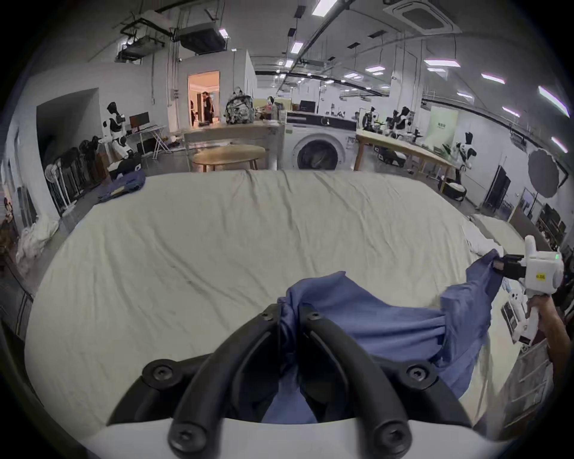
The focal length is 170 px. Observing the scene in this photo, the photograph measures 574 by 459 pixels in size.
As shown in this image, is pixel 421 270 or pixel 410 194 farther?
pixel 410 194

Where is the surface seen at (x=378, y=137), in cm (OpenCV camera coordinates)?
(89.5, -90.9, 135.5)

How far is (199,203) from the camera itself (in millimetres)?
512

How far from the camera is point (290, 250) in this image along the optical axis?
38.5 cm

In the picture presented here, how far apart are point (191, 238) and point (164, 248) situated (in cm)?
7.6

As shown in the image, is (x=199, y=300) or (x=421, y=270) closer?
(x=199, y=300)

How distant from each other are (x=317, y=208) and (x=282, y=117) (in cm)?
101.9

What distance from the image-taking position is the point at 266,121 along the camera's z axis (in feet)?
4.408

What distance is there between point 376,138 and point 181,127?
6209mm

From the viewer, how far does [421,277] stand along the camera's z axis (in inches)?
13.17

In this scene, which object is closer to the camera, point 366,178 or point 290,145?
point 366,178

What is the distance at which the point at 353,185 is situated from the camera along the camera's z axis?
69.8cm

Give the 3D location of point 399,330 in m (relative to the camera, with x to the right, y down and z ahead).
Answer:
(0.120, 0.107, 0.135)

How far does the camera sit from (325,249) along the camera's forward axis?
1.296ft

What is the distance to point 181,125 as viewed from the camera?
4.484 metres

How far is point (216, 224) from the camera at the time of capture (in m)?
0.433

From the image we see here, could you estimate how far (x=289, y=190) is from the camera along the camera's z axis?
2.038ft

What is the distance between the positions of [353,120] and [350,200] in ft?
3.208

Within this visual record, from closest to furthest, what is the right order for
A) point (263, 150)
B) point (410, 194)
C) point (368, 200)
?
point (368, 200), point (410, 194), point (263, 150)

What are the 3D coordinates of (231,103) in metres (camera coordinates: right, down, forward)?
(-0.474, -1.073, 1.135)

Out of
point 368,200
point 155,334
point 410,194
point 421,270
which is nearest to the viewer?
point 155,334

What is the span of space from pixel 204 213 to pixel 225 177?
28.4 cm

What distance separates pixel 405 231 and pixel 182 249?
0.648m
